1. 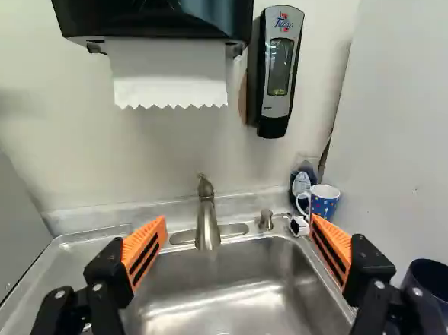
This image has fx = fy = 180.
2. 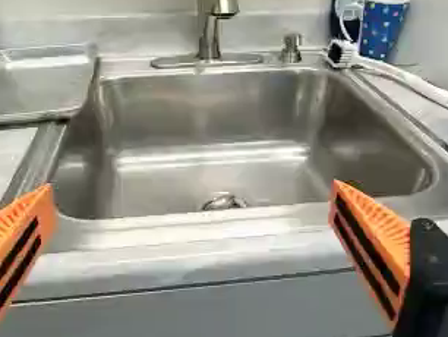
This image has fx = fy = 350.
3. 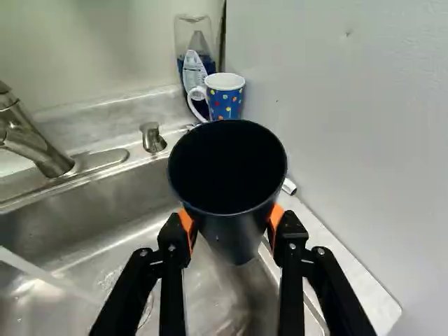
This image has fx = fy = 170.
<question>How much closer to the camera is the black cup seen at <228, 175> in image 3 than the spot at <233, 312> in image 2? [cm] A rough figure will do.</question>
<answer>27</answer>
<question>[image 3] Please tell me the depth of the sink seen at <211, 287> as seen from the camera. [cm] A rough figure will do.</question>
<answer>41</answer>
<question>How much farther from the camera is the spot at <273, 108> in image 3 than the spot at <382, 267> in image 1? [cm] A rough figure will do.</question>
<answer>23</answer>
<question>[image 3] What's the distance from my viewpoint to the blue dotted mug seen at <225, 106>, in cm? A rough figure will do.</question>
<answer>36</answer>
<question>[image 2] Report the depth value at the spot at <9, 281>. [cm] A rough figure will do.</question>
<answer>14</answer>
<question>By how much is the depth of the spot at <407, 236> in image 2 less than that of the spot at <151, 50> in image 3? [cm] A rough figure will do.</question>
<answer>23</answer>
